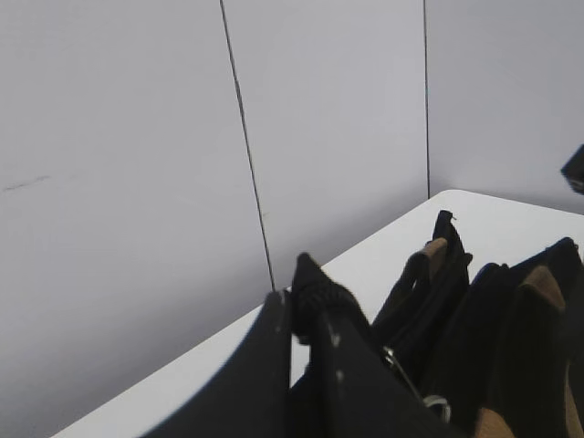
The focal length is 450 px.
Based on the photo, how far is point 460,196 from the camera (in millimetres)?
748

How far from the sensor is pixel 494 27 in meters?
0.672

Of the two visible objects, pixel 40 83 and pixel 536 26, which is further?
pixel 536 26

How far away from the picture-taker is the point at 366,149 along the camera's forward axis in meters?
0.725

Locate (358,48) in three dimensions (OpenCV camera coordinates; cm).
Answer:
(9.4, -23.2, 66.3)

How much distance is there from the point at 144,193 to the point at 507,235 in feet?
1.550

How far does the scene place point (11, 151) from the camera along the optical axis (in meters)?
0.417

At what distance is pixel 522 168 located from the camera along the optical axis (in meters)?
0.718

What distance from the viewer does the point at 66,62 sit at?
0.427m

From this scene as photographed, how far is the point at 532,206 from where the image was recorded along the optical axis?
0.673m

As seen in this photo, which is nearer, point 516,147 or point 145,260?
point 145,260

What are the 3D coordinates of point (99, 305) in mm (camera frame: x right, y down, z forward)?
(-220, 111, 506)

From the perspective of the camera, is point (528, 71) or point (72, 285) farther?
point (528, 71)

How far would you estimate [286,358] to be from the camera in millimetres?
86

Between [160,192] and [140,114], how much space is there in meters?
0.091

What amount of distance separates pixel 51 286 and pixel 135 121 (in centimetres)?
19.3

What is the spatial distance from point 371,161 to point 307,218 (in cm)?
15.5

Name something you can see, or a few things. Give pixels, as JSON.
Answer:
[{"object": "slider", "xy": [391, 357]}]
